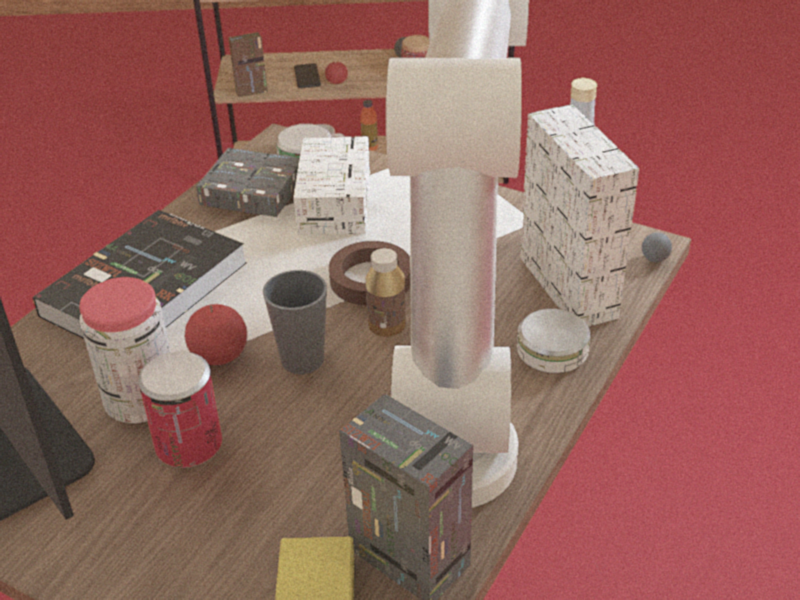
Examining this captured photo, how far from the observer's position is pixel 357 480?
97.6 centimetres

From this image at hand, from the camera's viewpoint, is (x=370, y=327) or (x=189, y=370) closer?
(x=189, y=370)

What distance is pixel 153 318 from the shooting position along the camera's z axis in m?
1.141

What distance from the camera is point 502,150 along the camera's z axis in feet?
3.054

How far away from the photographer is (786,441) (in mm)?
2384

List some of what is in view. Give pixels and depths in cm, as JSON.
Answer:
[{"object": "jar", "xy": [122, 341], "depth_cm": 112.3}, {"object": "box", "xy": [408, 496], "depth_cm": 92.9}]

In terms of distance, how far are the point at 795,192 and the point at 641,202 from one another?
46.5cm

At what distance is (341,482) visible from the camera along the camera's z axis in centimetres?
113.0

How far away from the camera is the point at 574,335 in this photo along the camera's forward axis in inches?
49.26

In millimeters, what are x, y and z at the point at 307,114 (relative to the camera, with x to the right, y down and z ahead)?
(-315, -631, 3610)

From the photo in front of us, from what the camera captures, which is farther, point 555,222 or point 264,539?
point 555,222

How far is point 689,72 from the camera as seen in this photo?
3.773 meters

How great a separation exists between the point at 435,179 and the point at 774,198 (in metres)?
2.439

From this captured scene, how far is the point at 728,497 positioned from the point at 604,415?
1.109 feet

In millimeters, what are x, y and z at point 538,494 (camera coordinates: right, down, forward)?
(146, 204, 1115)

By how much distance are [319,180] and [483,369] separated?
1.736ft

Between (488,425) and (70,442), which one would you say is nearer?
(488,425)

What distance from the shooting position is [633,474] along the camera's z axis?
7.613ft
